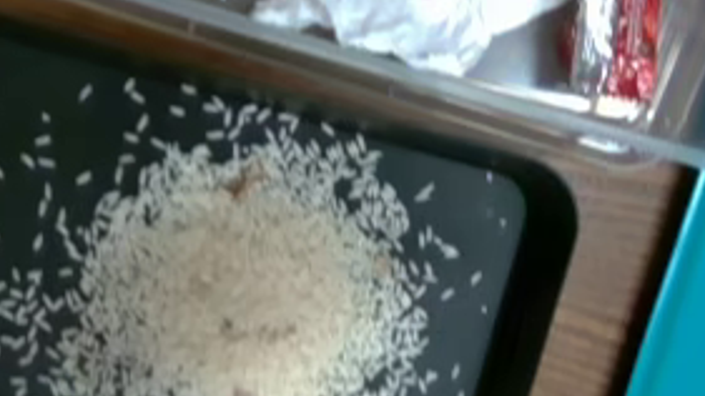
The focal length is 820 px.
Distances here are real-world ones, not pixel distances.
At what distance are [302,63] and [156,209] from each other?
8.4cm

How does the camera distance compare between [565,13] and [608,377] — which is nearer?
[565,13]

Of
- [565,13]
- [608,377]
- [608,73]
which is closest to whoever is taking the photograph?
[608,73]

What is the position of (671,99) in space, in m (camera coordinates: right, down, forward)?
(0.131, -0.041, 0.331)

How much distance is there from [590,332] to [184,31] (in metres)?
0.211

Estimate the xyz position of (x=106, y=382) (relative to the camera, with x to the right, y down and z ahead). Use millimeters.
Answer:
(-102, 77, 344)

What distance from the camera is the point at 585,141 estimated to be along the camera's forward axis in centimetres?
33.7

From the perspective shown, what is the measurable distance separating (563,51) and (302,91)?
4.16 inches

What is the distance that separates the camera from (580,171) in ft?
1.122

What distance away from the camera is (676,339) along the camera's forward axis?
346 millimetres

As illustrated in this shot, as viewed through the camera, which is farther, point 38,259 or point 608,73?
point 38,259

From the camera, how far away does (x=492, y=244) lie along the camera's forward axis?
34.2 cm

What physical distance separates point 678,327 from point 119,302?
0.772ft

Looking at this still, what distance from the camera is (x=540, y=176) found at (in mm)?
338

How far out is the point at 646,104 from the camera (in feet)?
1.065

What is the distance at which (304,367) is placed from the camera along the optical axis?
0.344 metres

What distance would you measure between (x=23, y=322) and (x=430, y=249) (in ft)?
0.561

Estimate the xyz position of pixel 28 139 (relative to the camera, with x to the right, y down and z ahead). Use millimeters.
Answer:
(-132, -24, 334)

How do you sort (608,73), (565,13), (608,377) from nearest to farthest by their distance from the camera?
(608,73) → (565,13) → (608,377)

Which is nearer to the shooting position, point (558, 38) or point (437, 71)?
point (437, 71)

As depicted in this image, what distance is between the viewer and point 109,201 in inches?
13.23

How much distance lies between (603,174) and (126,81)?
0.661 ft

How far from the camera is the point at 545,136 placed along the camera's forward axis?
13.21 inches
